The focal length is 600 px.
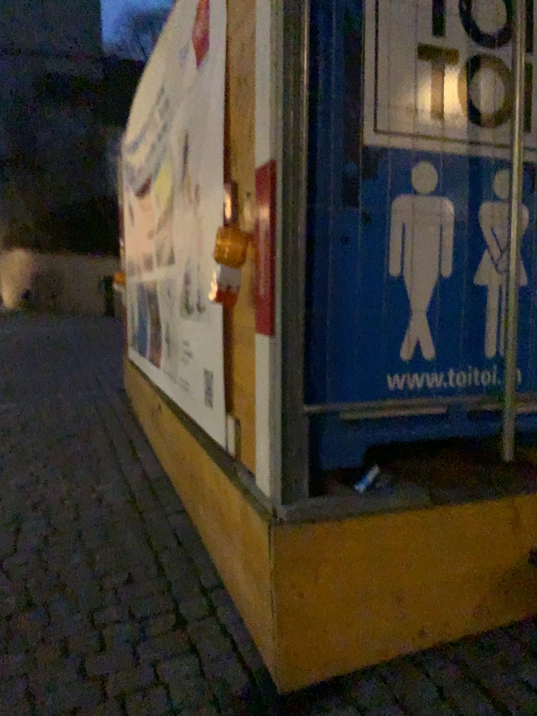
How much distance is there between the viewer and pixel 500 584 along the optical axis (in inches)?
78.4

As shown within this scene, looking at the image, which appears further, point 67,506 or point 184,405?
point 67,506

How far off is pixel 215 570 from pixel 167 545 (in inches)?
14.0

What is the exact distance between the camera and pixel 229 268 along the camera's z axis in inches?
78.1

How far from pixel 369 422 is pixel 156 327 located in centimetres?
224

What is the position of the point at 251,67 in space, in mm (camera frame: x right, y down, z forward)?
(-52, -943, 1989)

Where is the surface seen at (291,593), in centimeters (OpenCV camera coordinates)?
(7, 71, 175)

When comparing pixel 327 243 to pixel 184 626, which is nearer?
pixel 327 243

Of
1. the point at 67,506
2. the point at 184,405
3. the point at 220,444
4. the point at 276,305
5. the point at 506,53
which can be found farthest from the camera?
the point at 67,506

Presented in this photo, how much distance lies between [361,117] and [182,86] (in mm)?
1428

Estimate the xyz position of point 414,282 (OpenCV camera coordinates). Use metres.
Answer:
(0.48, -0.22, 1.95)

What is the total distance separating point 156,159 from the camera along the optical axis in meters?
3.79

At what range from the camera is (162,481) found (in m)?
3.52

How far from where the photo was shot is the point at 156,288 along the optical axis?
3.88 metres

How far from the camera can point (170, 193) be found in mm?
3289

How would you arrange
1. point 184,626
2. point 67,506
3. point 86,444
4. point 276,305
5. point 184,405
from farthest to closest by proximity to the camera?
1. point 86,444
2. point 67,506
3. point 184,405
4. point 184,626
5. point 276,305

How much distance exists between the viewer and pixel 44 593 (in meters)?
2.36

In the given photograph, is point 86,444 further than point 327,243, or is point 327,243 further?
point 86,444

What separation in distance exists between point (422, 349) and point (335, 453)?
450 millimetres

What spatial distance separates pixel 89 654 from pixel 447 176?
1972 millimetres

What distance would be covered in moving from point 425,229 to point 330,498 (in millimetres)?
918

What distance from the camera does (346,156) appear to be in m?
1.81

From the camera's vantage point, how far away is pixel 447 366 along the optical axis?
203 centimetres
